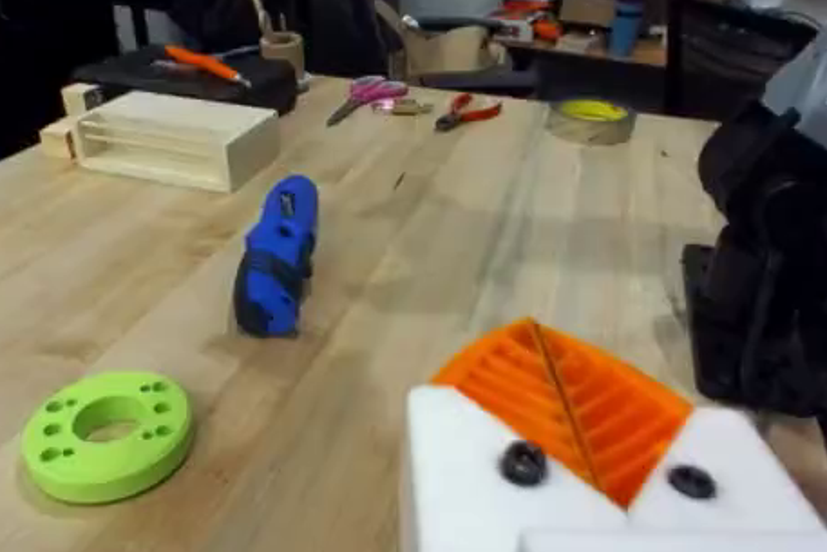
The real-world width of the green disc at column 85, row 467 is close to 9 centimetres.
Of the screw at column 523, row 460 and the green disc at column 85, row 467, the more distant from the viewpoint is the green disc.
